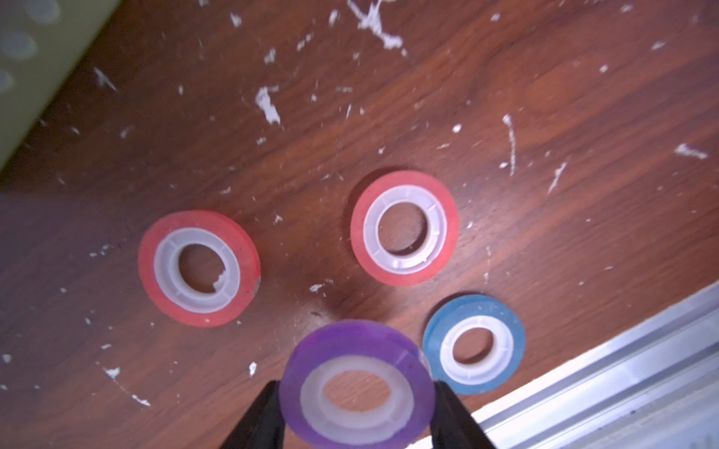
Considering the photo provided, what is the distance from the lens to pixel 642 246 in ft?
0.45

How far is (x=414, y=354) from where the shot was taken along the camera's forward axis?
3.12 inches

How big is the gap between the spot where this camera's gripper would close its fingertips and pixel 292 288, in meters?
0.06

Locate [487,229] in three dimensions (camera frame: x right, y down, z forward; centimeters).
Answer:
(6.5, -0.5, 12.8)

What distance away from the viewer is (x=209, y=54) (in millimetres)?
104

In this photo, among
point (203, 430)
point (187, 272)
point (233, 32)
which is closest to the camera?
point (233, 32)

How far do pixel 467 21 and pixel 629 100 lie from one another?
8.5 cm

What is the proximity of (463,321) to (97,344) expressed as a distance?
0.624 ft

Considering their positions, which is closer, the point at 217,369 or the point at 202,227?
the point at 202,227

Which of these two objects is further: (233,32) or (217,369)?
(217,369)

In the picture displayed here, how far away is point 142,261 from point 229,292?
40mm

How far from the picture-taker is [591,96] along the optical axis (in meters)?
0.12

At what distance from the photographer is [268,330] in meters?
0.13

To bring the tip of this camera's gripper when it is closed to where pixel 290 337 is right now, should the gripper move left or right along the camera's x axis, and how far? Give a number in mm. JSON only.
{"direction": "left", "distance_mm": 37}

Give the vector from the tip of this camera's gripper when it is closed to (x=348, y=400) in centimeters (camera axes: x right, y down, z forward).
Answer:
(-0.7, 3.6, 5.1)

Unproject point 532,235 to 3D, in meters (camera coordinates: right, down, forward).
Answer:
(0.089, -0.003, 0.131)

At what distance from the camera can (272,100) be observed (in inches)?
4.31

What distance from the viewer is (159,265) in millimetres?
116

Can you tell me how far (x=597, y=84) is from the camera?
116mm

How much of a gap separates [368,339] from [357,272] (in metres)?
0.05

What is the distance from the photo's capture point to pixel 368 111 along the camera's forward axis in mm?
113

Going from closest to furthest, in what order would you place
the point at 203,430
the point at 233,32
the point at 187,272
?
1. the point at 233,32
2. the point at 187,272
3. the point at 203,430

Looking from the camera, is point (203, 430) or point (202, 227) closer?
point (202, 227)

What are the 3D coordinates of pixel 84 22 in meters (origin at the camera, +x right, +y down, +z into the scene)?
(-0.107, -0.080, 0.099)

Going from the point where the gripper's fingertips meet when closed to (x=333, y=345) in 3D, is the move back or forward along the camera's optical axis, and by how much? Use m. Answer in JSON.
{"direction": "back", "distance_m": 0.018}

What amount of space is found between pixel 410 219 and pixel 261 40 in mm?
96

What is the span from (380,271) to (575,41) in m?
0.13
